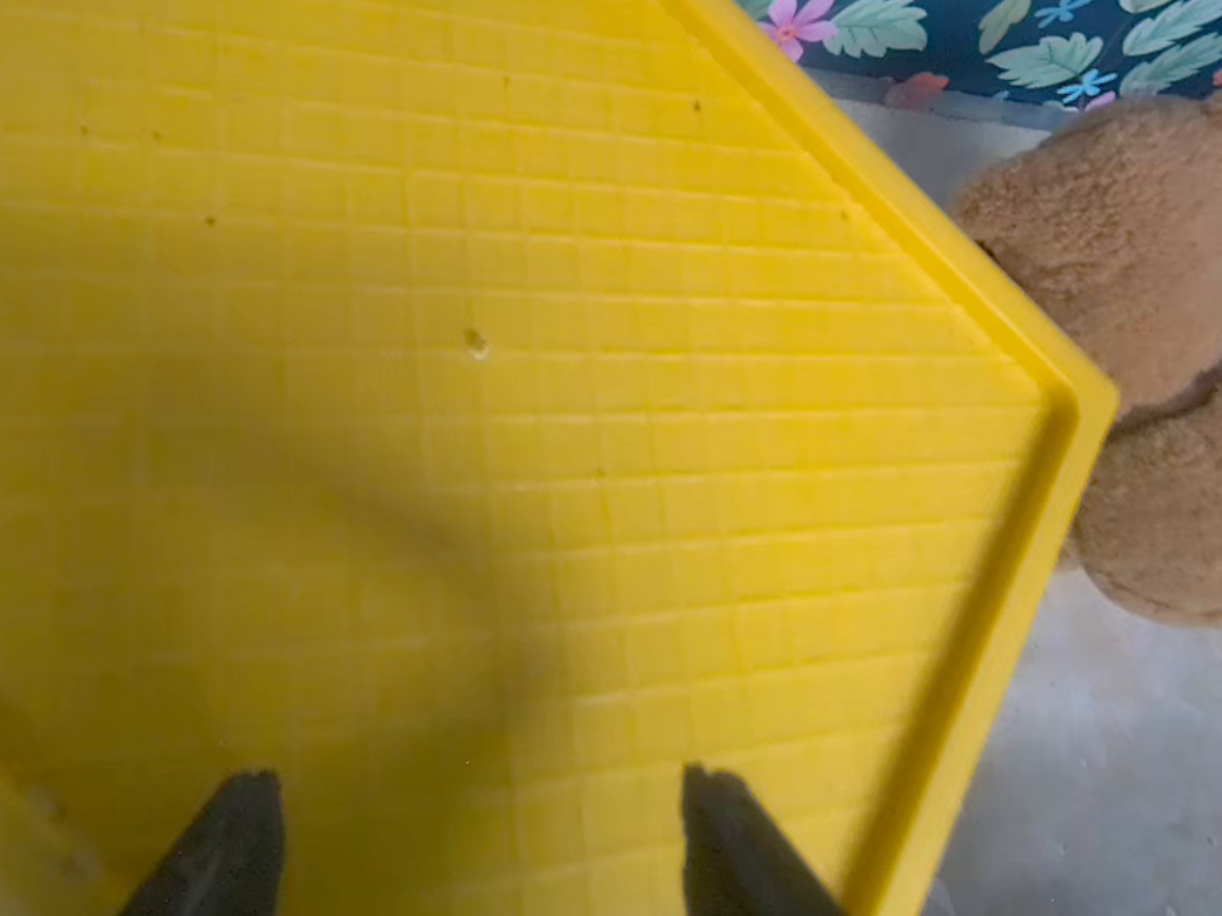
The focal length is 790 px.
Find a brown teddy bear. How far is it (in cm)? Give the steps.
Pixel: (1122, 222)
Endpoints: (1140, 99), (1217, 624)
Apparent size = sqrt((1217 - 1140)**2 + (624 - 99)**2) = 531 px
Real size ~ 23.0 cm
Depth = focal length * real size / apparent size = 790 * 23.0 / 531 = 34.2 cm
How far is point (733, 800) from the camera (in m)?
0.09
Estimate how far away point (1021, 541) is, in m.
0.15
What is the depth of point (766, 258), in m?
0.15
